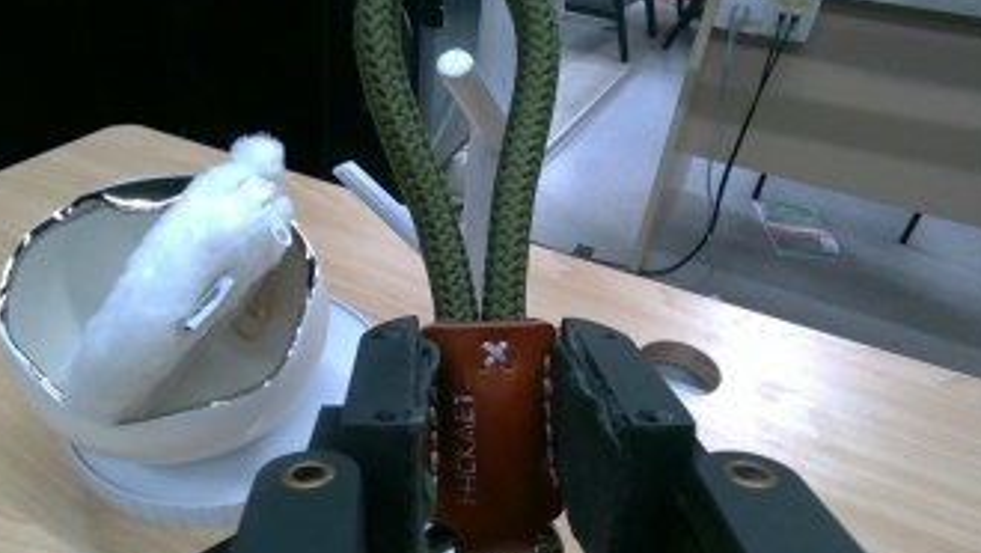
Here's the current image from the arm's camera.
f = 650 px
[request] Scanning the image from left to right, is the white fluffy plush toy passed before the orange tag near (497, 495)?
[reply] yes
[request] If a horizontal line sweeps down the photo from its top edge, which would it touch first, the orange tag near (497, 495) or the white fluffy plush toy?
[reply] the white fluffy plush toy
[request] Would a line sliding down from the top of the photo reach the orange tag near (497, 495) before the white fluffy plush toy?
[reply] no
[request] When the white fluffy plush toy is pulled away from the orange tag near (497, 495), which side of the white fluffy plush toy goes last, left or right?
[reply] right
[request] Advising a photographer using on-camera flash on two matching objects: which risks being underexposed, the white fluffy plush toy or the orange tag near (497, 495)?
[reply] the white fluffy plush toy
